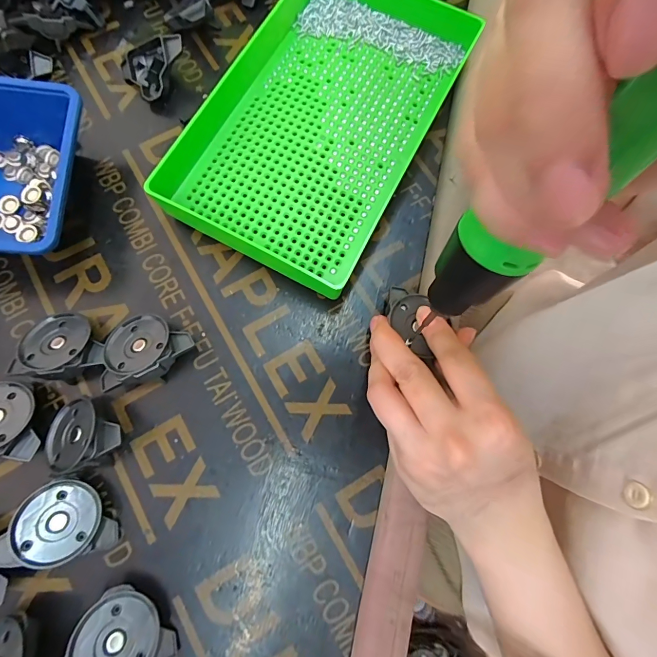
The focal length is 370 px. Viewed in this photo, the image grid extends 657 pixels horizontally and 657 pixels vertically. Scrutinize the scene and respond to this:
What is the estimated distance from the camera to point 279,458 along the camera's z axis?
0.243m

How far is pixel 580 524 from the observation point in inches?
9.19

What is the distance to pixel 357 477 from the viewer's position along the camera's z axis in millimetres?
243

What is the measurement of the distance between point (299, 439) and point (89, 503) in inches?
5.10

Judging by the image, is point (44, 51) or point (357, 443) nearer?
point (357, 443)

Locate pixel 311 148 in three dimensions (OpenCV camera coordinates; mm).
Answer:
(-13, -137, 271)

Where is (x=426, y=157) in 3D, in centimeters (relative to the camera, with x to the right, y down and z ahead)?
(7.8, -13.7, 29.0)

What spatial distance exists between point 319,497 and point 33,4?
45.6cm

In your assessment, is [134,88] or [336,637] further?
[134,88]

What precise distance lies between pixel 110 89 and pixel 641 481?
448 millimetres

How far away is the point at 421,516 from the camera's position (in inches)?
9.19

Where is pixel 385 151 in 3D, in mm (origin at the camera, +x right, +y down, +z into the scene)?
(43, -136, 275)

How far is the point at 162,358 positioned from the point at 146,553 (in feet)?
0.391

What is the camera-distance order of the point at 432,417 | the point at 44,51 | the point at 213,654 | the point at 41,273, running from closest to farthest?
the point at 432,417
the point at 213,654
the point at 41,273
the point at 44,51

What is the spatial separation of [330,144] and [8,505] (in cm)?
32.8

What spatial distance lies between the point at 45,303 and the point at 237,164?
169mm

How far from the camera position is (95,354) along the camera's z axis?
0.230 m

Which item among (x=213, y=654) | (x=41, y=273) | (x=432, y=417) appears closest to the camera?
(x=432, y=417)

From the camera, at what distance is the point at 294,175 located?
266 millimetres

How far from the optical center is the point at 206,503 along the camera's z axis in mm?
237

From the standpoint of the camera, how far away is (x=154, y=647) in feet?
0.691

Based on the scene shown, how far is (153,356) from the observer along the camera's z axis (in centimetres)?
22.6

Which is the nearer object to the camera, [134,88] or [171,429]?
[171,429]
